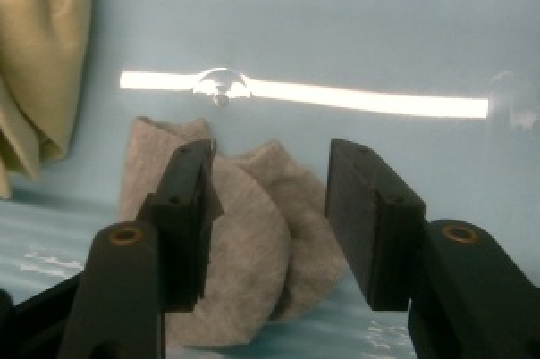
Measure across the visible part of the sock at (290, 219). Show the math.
Actual size ≈ 6.2 cm
Opposite edges: (271, 141), (312, 304)
Apparent size = √((312 - 271)² + (304 - 141)²) = 168 px
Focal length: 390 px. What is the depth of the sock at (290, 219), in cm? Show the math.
Depth = focal length × actual size / apparent size = 390 × 6.2 / 168 = 14.4 cm
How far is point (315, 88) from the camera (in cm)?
15.8
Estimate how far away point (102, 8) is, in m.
0.176
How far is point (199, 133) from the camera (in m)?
0.163
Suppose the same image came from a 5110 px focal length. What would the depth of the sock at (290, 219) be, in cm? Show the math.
Depth = focal length × actual size / apparent size = 5110 × 6.2 / 168 = 188.6 cm
